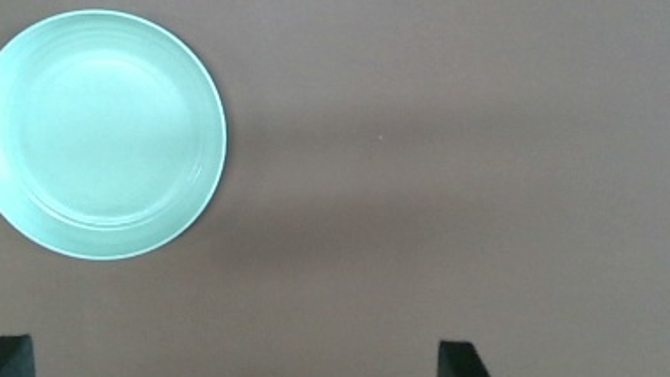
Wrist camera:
Along the gripper's pointing direction, the round pale mint-green plate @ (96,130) lies ahead of the fingertips by 392 mm.
The side offset from the fingertips to the round pale mint-green plate works out to 140 mm left.
